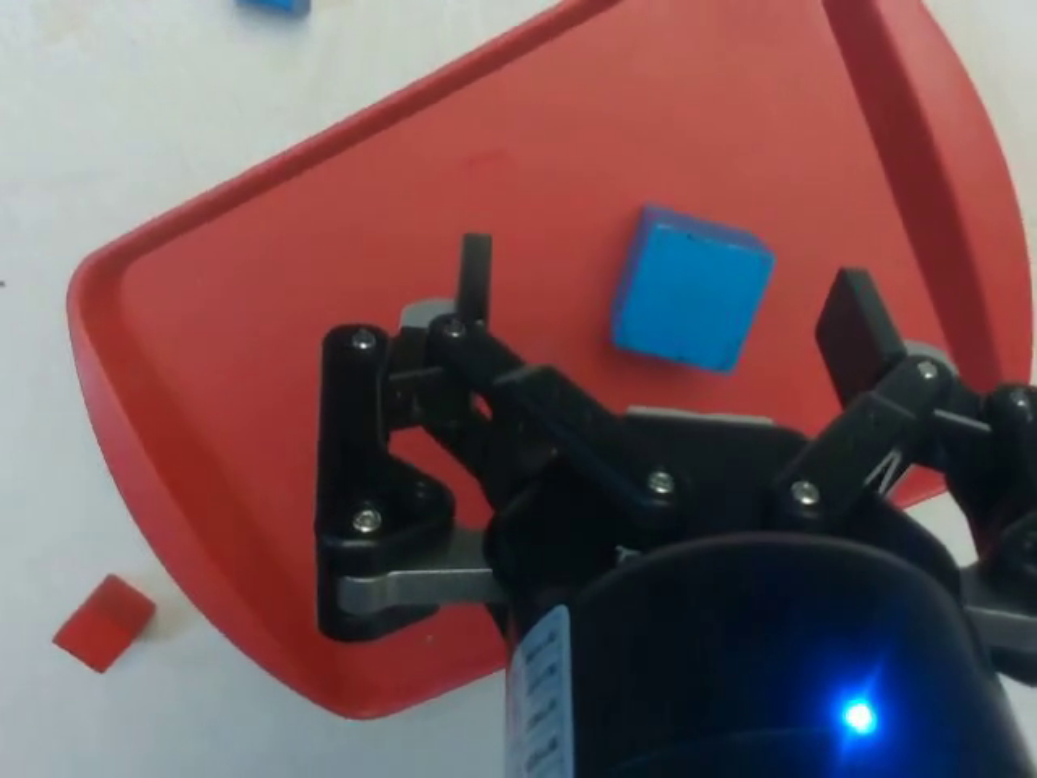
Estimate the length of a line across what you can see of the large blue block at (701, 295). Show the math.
Real size ≈ 5.2 cm
Opposite edges: (624, 273), (756, 311)
Apparent size = √((756 − 624)² + (311 − 273)²) = 137 px
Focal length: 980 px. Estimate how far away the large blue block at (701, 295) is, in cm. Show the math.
Depth = focal length × real size / apparent size = 980 × 5.2 / 137 = 37.2 cm
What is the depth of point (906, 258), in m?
0.419
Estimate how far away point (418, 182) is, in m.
0.414
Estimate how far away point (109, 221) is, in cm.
42.6
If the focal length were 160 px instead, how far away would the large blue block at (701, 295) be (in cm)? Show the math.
Depth = focal length × real size / apparent size = 160 × 5.2 / 137 = 6.1 cm
